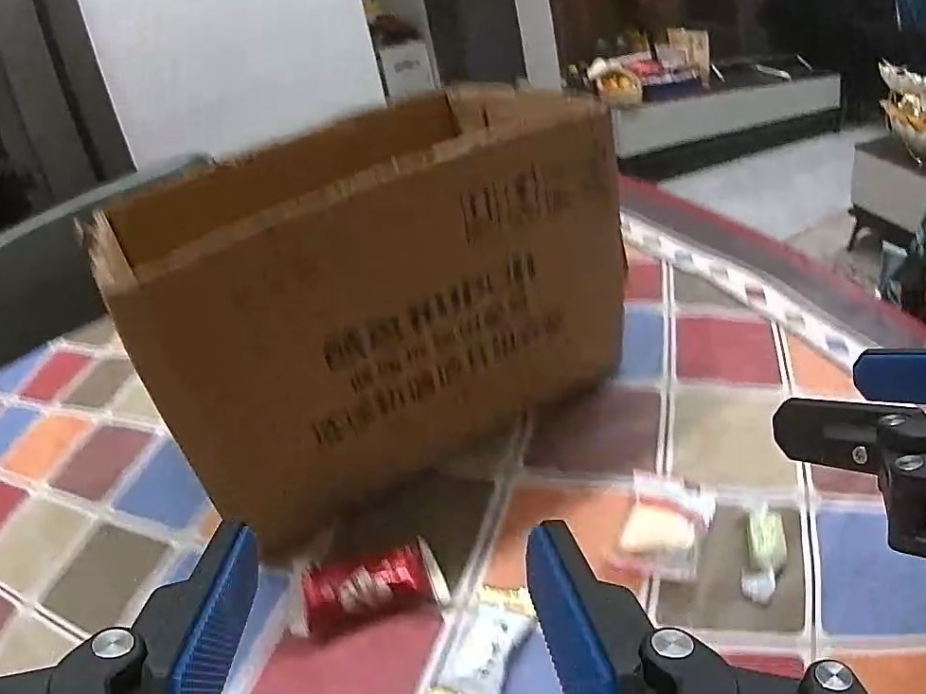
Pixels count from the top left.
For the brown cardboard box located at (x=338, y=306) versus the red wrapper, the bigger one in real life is the brown cardboard box.
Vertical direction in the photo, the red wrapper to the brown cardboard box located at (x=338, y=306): up.
